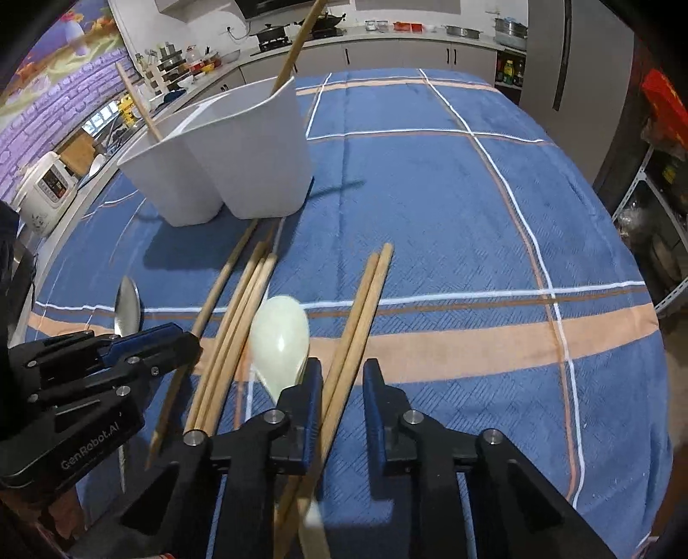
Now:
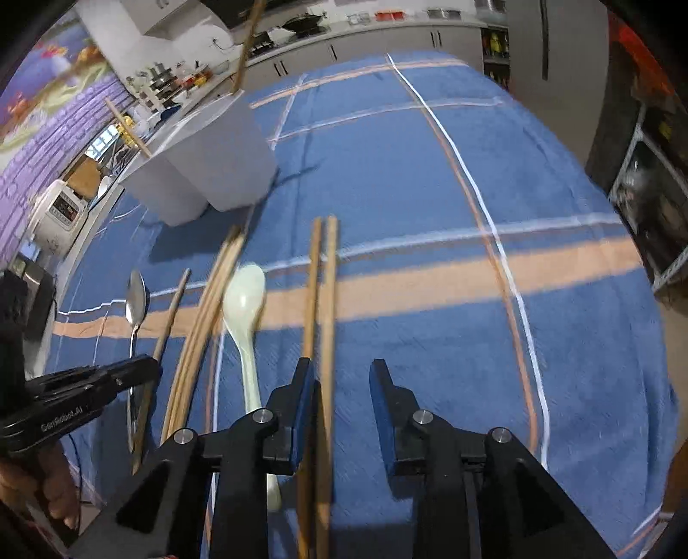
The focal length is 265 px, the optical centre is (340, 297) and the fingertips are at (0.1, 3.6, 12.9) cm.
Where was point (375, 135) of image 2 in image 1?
[423, 158]
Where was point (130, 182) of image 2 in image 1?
[132, 165]
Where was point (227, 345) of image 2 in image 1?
[258, 398]
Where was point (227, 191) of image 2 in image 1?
[253, 196]
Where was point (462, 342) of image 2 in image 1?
[524, 408]
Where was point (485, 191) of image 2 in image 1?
[541, 244]
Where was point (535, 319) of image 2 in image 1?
[581, 384]
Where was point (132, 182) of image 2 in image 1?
[135, 166]
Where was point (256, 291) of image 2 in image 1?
[298, 334]
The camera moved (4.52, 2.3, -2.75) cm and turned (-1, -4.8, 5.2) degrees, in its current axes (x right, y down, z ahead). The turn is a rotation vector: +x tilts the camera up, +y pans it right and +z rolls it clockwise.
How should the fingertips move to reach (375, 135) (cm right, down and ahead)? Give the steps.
Match in image 1: (423, 158)
Lens distortion: too large to triangulate
Estimated depth ≈ 22.2 cm
Right of the camera ≈ 3.4 cm
Down from the camera ≈ -15.8 cm
Offset = (right, down, depth) - fingertips = (3.4, -15.8, 22.2) - (0.1, 3.6, 12.9) = (3.3, -19.4, 9.3) cm
Is that point where the fingertips would close? no
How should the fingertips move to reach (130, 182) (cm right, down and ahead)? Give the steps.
Match in image 1: (132, 165)
Lens distortion: too large to triangulate
Estimated depth ≈ 17.6 cm
Right of the camera ≈ -20.2 cm
Down from the camera ≈ -11.1 cm
Offset = (right, down, depth) - fingertips = (-20.2, -11.1, 17.6) - (0.1, 3.6, 12.9) = (-20.3, -14.7, 4.7) cm
Is that point where the fingertips would close? no
